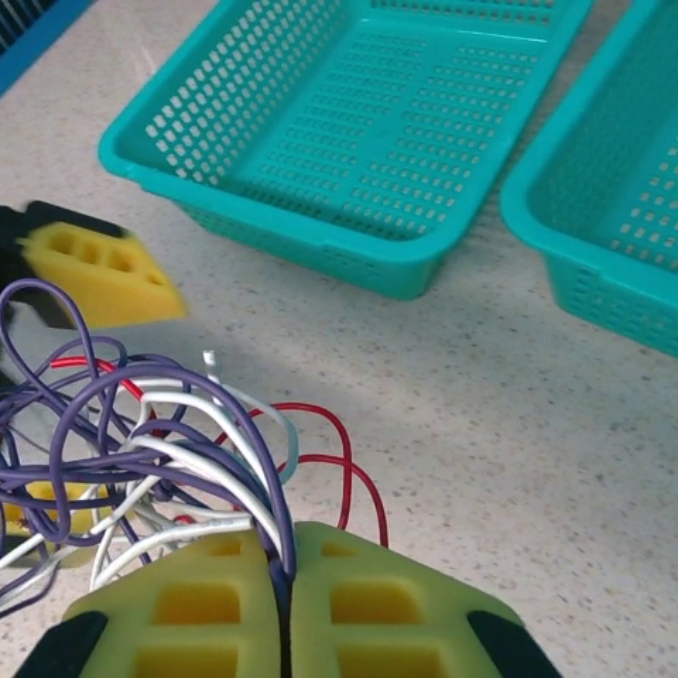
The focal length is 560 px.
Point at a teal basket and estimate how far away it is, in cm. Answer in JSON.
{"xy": [616, 191], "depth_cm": 37.1}
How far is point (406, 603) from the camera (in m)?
0.069
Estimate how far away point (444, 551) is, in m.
0.303
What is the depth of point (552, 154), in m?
0.284
